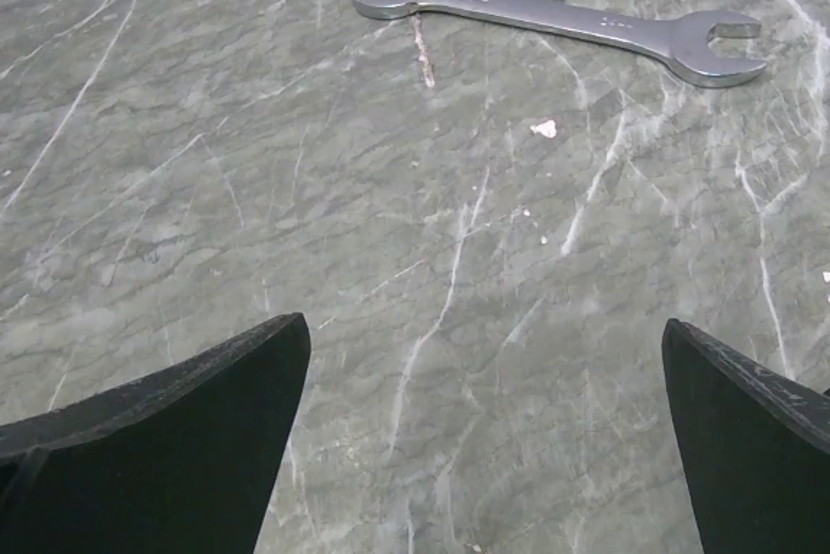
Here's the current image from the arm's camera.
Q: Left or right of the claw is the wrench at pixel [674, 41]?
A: Right
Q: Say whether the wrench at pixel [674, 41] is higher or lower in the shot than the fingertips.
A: Higher
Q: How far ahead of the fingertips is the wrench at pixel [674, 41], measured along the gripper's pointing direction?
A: 197 mm
